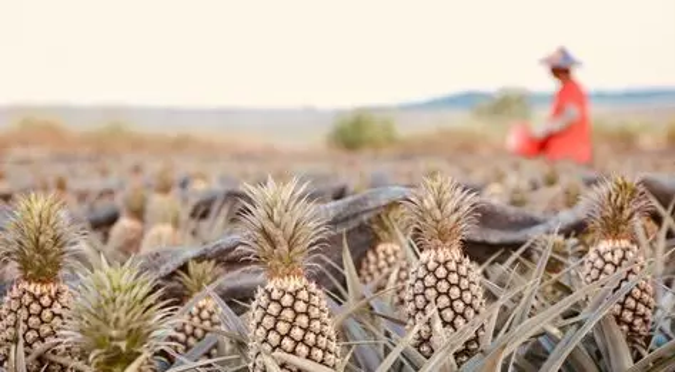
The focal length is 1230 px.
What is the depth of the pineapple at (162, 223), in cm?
474.6
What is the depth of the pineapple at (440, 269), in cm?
227.9
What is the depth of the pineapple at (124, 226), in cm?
525.4
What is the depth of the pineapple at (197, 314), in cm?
269.3
